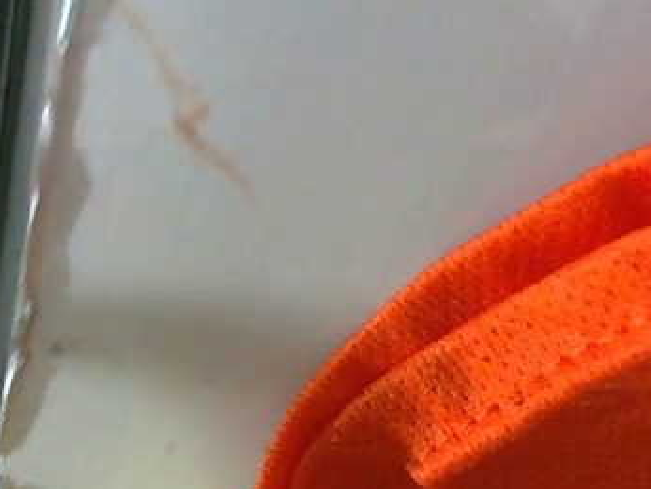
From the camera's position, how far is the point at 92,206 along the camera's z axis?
0.074m

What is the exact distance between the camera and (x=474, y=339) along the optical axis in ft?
0.241

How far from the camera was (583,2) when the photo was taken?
7.0 cm

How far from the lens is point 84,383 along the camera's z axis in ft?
0.267

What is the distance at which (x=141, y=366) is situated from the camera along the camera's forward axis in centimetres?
8.1

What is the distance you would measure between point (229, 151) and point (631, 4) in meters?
0.039

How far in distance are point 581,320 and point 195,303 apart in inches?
1.53

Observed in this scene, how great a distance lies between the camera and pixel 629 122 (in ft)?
0.244

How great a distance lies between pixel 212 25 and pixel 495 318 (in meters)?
0.038

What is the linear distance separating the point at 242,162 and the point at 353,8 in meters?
0.017

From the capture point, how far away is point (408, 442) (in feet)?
0.253

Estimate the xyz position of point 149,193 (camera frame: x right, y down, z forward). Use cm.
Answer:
(-1.8, -0.5, 7.4)

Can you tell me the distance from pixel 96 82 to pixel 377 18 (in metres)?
0.027

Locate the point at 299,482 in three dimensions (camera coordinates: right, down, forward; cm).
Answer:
(-0.3, 2.6, 7.9)

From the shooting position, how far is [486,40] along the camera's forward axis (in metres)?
0.071

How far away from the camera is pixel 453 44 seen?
0.071 metres

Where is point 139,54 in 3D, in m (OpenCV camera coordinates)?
(-0.017, -0.017, 0.070)
